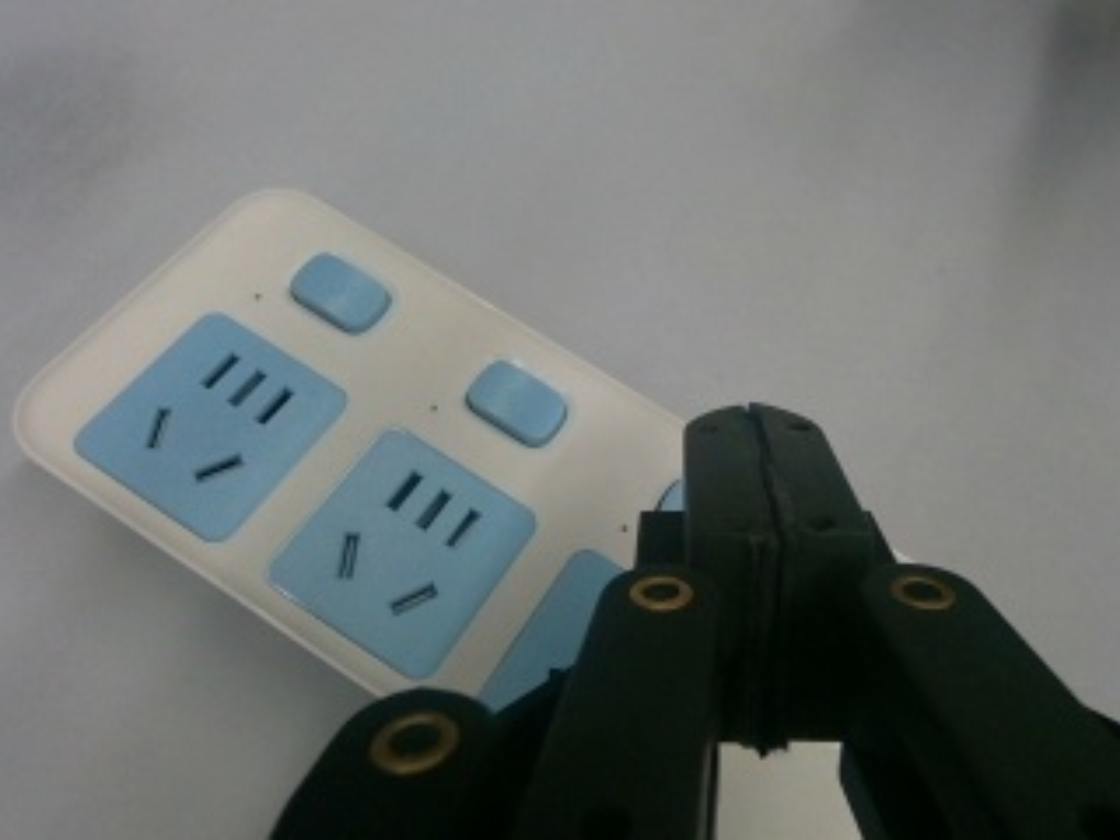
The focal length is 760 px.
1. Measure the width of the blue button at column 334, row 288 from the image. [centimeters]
Roughly 1.2 cm
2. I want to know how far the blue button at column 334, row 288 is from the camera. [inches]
Roughly 5.9 in
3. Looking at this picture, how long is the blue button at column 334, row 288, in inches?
Roughly 0.8 in
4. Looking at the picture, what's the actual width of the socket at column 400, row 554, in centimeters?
Roughly 3.4 cm
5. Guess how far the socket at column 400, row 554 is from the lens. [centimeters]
Roughly 13.3 cm
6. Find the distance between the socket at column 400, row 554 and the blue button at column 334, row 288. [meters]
Roughly 0.056 m
